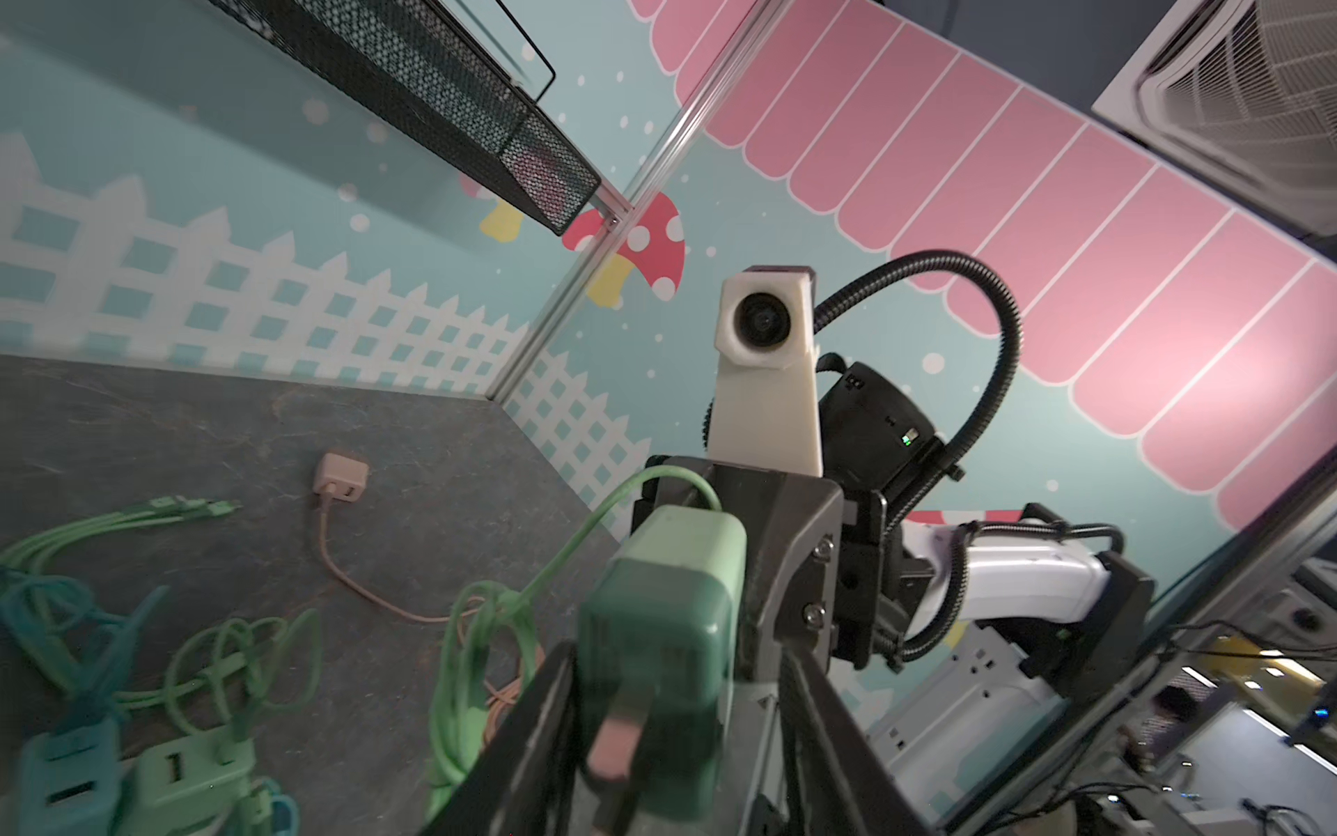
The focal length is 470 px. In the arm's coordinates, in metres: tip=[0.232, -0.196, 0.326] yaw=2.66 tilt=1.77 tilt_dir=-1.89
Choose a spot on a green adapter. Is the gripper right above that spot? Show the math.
Green adapter: at (657, 631)
Going straight down, the gripper lands at: (673, 673)
Offset right in the picture ≈ -0.014 m
Offset up in the picture ≈ -0.013 m, ignoring height (the point only appears above the landing spot because of the viewpoint)
Picture right, in the arm's axes = (cos(yaw), sin(yaw)) = (cos(2.66), sin(2.66)) = (-0.886, 0.463)
Picture up, in the arm's axes = (-sin(yaw), cos(yaw)) = (-0.463, -0.886)
Move = offset right × picture right + offset up × picture up = -0.014 × (-0.886, 0.463) + (-0.013) × (-0.463, -0.886) = (0.018, 0.005) m
Target = tip + move = (0.232, -0.196) + (0.018, 0.005) = (0.250, -0.191) m
Length of the move = √(0.018² + 0.005²) = 0.019 m
Lined up (within 0.02 m)? 0.019 < 0.02, so yes
